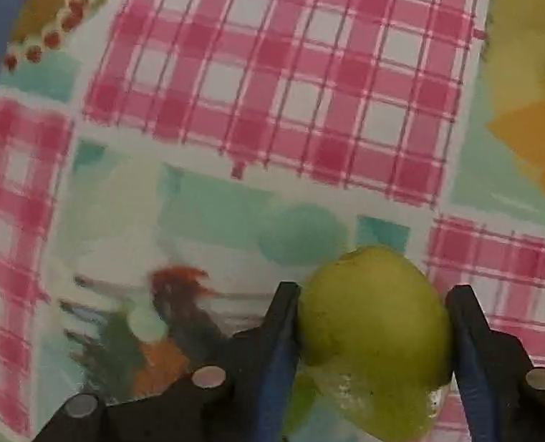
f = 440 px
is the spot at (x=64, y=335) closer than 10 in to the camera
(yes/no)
yes
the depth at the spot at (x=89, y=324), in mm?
136 mm
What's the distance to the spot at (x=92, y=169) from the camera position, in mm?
137 mm
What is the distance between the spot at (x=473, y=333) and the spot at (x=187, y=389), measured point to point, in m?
0.062 m
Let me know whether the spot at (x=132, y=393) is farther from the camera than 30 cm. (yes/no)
no
